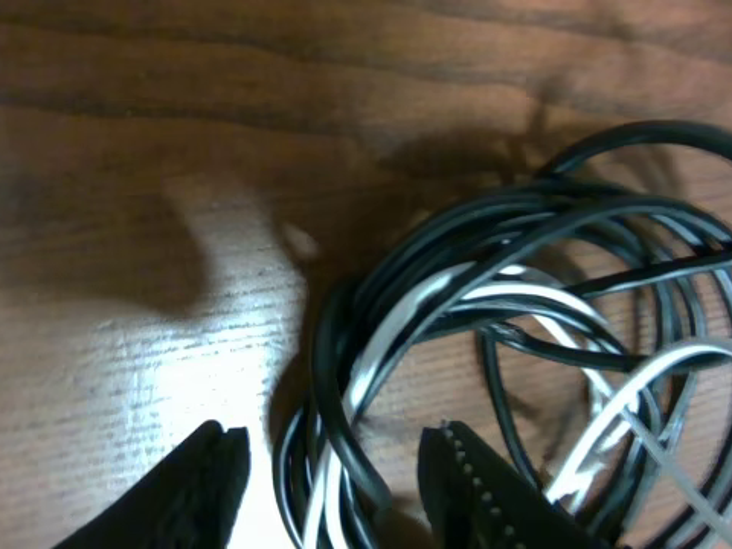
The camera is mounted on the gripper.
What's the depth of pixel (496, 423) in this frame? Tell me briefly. In camera coordinates, pixel (496, 423) has a depth of 156 millimeters.
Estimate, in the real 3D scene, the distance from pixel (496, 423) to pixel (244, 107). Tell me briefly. Measured in 3D, the distance from pixel (496, 423) to pixel (244, 107) is 117 millimeters.
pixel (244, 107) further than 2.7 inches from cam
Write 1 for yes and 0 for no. 1
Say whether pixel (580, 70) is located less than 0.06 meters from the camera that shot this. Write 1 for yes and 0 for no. 0
